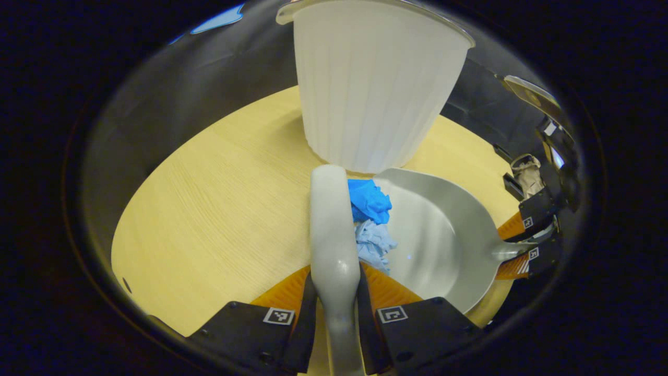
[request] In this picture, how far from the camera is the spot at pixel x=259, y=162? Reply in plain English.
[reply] The depth is 23.7 centimetres.
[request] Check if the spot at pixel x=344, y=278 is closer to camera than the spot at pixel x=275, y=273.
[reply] Yes.
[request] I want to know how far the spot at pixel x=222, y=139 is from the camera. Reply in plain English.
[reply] Approximately 27.2 centimetres.
